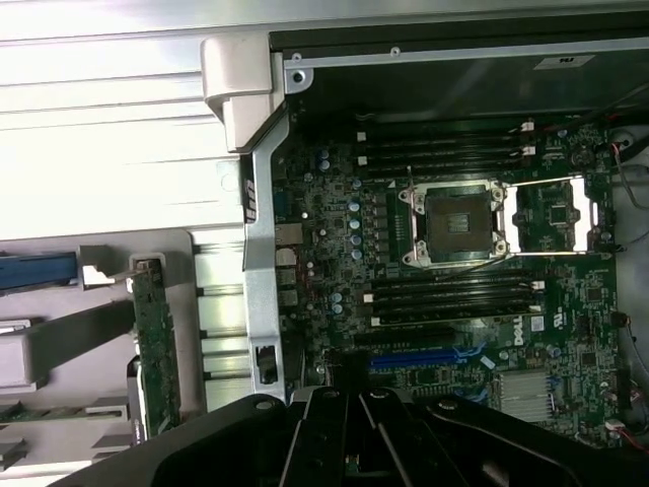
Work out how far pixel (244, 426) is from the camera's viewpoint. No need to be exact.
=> 92 millimeters.
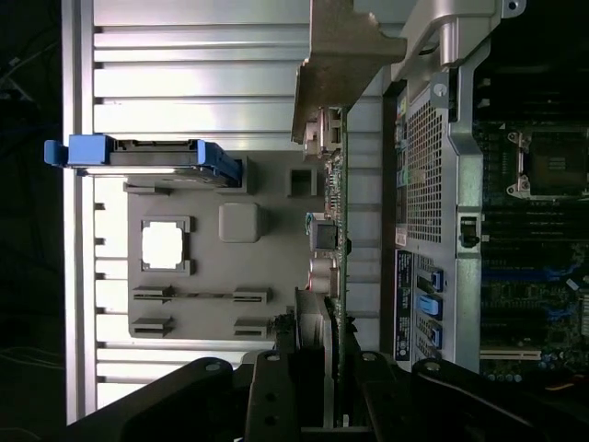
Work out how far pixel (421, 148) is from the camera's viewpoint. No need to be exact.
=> 306 millimeters.
